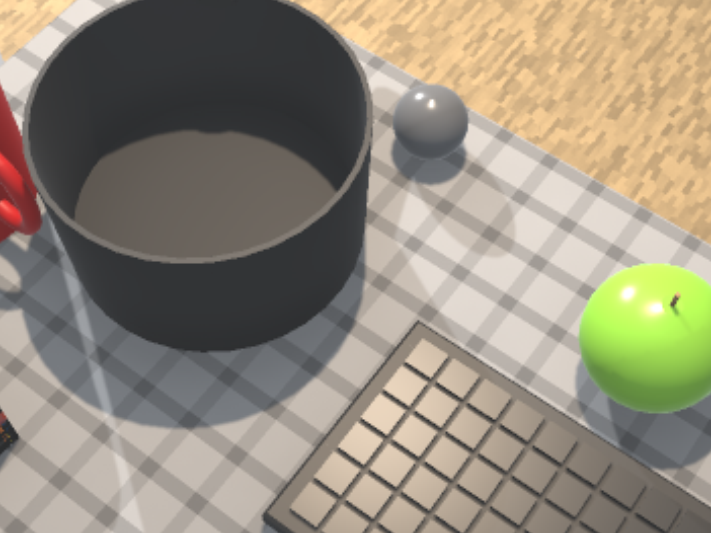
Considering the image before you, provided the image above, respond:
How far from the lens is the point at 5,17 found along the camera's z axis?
6.459 ft

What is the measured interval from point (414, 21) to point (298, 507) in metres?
1.54

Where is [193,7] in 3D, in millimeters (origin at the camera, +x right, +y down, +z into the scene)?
(-86, -137, 603)

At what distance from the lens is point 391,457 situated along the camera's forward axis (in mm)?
544

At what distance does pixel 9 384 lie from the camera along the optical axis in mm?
581

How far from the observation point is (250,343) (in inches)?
23.16

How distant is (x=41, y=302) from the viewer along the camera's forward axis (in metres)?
0.60

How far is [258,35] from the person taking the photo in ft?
2.02

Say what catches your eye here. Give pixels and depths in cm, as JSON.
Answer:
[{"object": "pot", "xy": [205, 144], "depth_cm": 65.4}, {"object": "ball", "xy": [430, 122], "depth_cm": 62.0}]

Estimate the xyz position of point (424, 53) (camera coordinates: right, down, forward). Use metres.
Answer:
(0.117, -0.362, 1.933)

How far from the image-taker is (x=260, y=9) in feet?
1.96

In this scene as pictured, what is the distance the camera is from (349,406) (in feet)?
1.84

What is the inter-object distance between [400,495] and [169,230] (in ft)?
0.65
